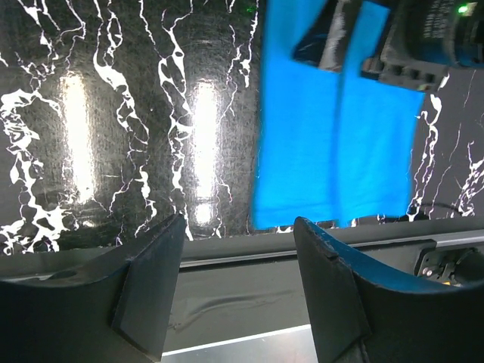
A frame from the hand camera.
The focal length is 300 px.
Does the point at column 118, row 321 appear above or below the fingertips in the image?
The point at column 118, row 321 appears below the fingertips in the image.

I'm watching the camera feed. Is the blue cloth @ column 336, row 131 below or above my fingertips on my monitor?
In the image, the blue cloth @ column 336, row 131 is above the fingertips.

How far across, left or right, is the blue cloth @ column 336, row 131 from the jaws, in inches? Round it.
Best guess: 4 inches to the right.

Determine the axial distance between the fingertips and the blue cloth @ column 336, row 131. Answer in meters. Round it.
Still 0.19 meters.

